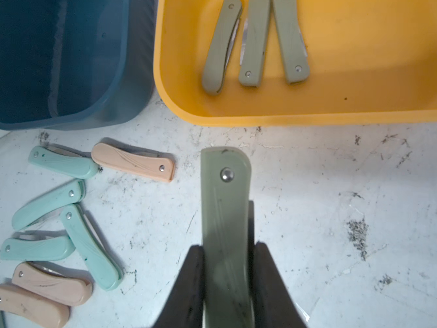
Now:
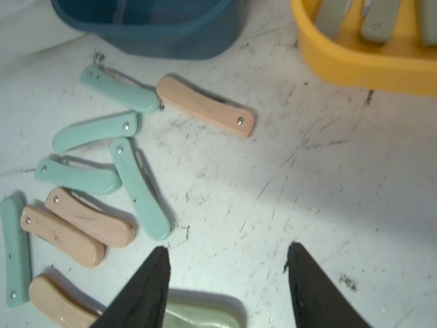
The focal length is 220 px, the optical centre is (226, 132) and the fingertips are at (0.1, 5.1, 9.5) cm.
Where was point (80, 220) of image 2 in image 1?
[43, 288]
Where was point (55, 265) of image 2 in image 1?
out of view
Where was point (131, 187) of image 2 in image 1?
[82, 248]
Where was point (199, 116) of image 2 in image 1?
[129, 171]
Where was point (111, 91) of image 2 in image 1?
[55, 165]
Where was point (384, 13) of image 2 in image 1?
[253, 62]
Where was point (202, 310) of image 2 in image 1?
out of view
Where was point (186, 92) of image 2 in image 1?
[115, 153]
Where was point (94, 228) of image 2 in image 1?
[55, 292]
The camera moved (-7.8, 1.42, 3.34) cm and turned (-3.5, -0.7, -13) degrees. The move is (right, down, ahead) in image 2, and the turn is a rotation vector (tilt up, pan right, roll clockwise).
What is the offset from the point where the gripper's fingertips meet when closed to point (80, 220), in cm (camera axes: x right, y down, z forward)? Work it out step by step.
Match in image 1: (43, 288)
Lens distortion: small
Corrected for the turn = (43, 288) rotated by (3.5, 0.7, 13) degrees = (26, 225)
Parallax in x = 26 - 80 = -54 px
Pixels from centre = 26 - 226 = -200 px
Depth = (focal length × move right - pixels from centre × move ahead) / parallax = (220 × (-7.8) - (-200) × 3.34) / (-54) = (-1716 - (-668)) / (-54) = -1048 / (-54) = 19.4 cm
Right of the camera ≈ -12.8 cm
Down from the camera ≈ 7.2 cm
Offset = (right, down, depth) - fingertips = (-12.8, 7.2, 19.4) - (0.1, 5.1, 9.5) = (-12.9, 2.1, 9.9) cm
Between the fingers? no
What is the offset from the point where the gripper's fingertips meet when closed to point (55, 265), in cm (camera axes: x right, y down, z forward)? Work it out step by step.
Match in image 1: out of view, so can't triangulate
Estimated depth ≈ 20.9 cm
Right of the camera ≈ -16.2 cm
Down from the camera ≈ 11.8 cm
Offset = (right, down, depth) - fingertips = (-16.2, 11.8, 20.9) - (0.1, 5.1, 9.5) = (-16.3, 6.7, 11.4) cm
Between the fingers? no
